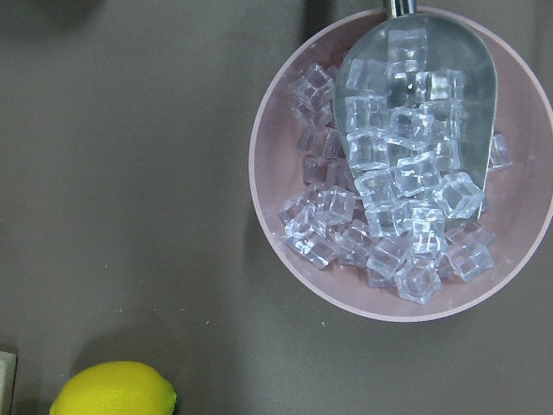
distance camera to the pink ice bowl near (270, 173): 312mm
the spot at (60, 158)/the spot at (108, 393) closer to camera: the spot at (108, 393)
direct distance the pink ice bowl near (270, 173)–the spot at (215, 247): 94mm
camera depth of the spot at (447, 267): 305mm
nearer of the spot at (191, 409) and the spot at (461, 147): the spot at (461, 147)
